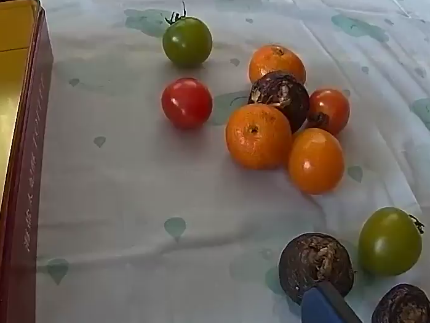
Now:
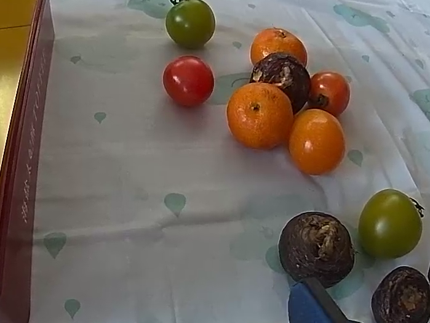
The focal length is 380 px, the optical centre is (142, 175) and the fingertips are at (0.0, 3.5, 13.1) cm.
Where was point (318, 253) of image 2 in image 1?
[317, 275]
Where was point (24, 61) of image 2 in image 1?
[23, 86]
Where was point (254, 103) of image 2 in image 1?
[252, 125]
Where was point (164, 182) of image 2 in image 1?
[164, 206]
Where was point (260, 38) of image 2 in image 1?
[258, 56]
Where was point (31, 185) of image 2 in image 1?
[32, 213]
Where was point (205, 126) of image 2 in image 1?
[203, 148]
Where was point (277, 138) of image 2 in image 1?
[275, 159]
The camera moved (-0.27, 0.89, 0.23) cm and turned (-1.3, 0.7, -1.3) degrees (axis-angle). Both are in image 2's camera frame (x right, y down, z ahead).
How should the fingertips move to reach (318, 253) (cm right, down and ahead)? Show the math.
Same point in image 1: (317, 275)
Lens distortion: too large to triangulate
Estimated depth ≈ 15.8 cm
Right of the camera ≈ 8.0 cm
Down from the camera ≈ 3.5 cm
Offset = (right, down, depth) − fingertips = (8.0, 3.5, 15.8) − (0.0, 3.5, 13.1) = (8.0, 0.0, 2.7) cm
Between the fingers? no
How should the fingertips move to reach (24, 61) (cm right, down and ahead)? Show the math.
Same point in image 1: (23, 86)
Lens distortion: too large to triangulate
Estimated depth ≈ 18.2 cm
Right of the camera ≈ -6.0 cm
Down from the camera ≈ -5.9 cm
Offset = (right, down, depth) − fingertips = (-6.0, -5.9, 18.2) − (0.0, 3.5, 13.1) = (-6.0, -9.4, 5.1) cm
Between the fingers? no
